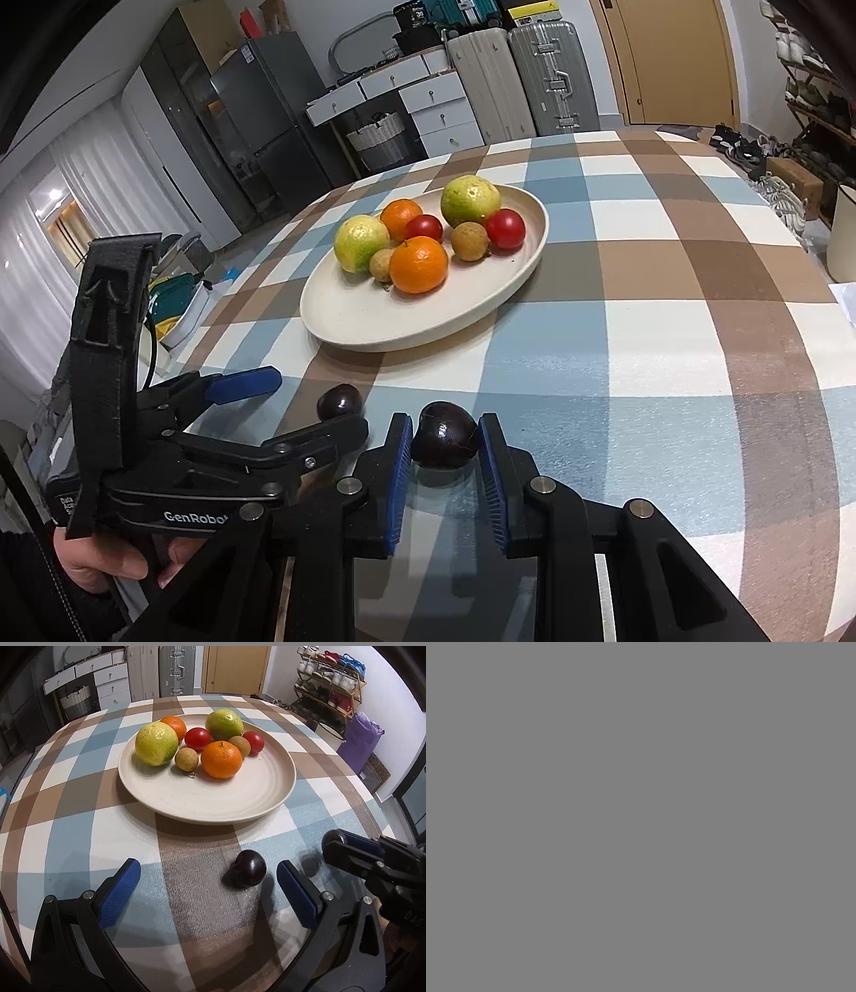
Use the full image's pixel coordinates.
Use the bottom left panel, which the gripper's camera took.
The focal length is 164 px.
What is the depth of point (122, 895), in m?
0.079
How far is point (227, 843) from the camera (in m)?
0.133
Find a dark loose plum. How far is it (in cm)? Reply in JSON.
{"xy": [246, 872], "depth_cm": 10.1}
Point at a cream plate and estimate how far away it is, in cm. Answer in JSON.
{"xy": [213, 800], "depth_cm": 15.3}
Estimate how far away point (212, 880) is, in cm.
11.4
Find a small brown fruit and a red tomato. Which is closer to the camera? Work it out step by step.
Small brown fruit: pixel (186, 759), depth ~ 15.5 cm
Red tomato: pixel (197, 738), depth ~ 18.0 cm
Depths: 15.5 < 18.0
Answer: small brown fruit
